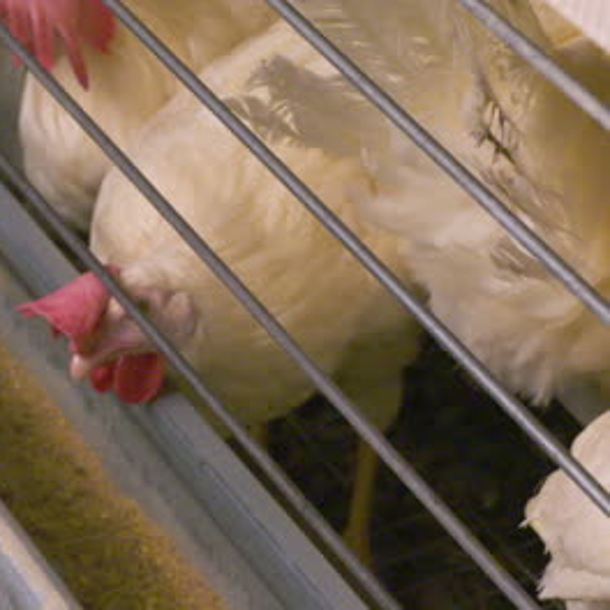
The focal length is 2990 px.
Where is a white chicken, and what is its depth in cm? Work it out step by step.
Pixel: (253, 257)
Edges: (137, 142), (368, 548)
Size in the image = √((368 - 137)² + (548 - 142)²) = 467 px
Real size ≈ 22.0 cm
Depth = focal length × real size / size in the image = 2990 × 22.0 / 467 = 140.9 cm
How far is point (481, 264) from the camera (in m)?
1.31
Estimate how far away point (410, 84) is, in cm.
130.0
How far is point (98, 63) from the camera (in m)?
1.47
